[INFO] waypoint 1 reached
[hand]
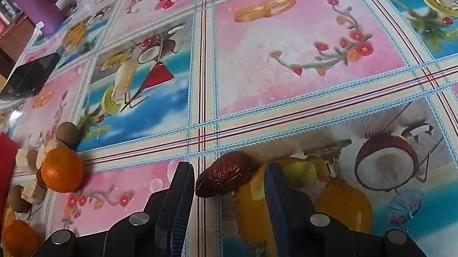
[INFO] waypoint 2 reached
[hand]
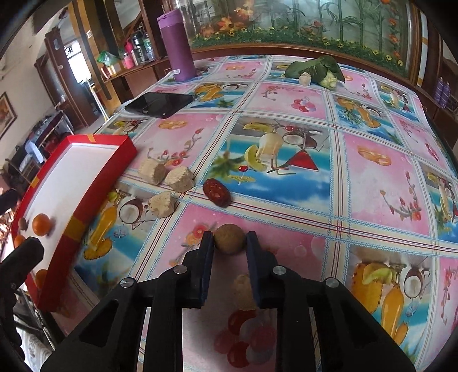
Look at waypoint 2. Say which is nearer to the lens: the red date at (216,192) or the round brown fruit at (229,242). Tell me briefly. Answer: Pretty sure it's the round brown fruit.
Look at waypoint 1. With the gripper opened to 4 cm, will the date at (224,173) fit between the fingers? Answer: yes
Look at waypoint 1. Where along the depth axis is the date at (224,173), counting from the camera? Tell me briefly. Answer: The depth is 12.4 cm.
